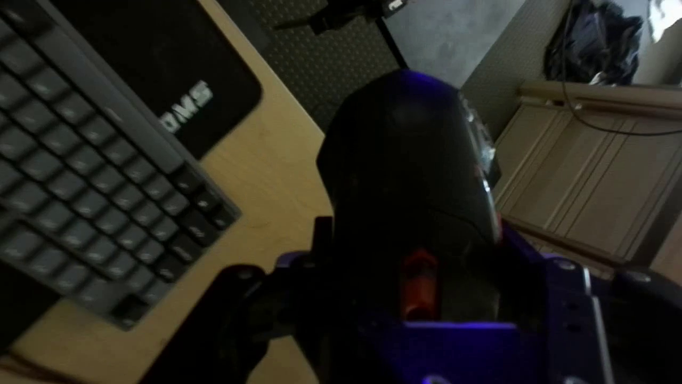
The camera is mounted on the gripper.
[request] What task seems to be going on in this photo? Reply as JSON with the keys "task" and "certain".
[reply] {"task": "holding or moving a dark object at the edge of a desk", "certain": false}
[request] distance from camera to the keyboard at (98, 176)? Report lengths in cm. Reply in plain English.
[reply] The picture puts the keyboard at (98, 176) at a depth of 26.6 centimetres.
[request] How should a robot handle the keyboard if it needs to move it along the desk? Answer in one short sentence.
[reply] Push or grip it gently by its outer frame, without pressing the keys.
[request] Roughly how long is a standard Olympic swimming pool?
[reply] 50 metres
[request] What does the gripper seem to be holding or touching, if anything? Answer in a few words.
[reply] Possibly a dark, rounded, glossy object
